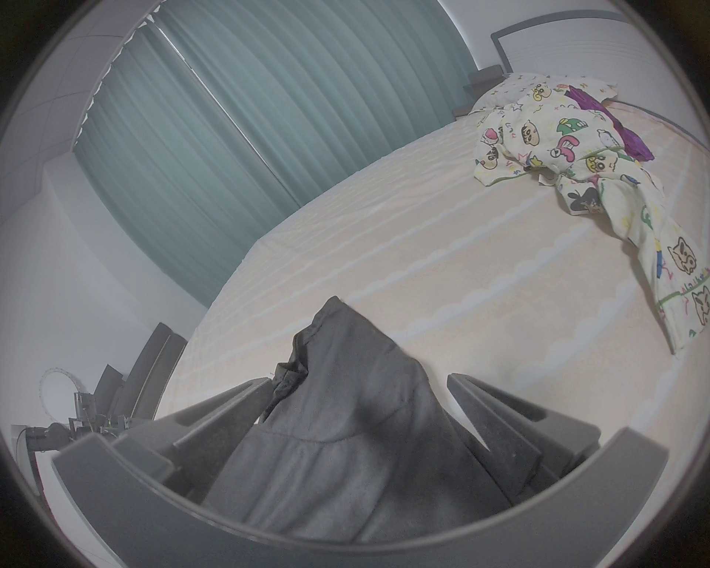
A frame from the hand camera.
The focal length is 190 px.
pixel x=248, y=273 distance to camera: 67.5 centimetres.
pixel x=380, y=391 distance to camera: 12.8 centimetres.
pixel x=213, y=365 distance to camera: 33.1 centimetres.
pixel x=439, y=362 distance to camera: 13.4 centimetres.
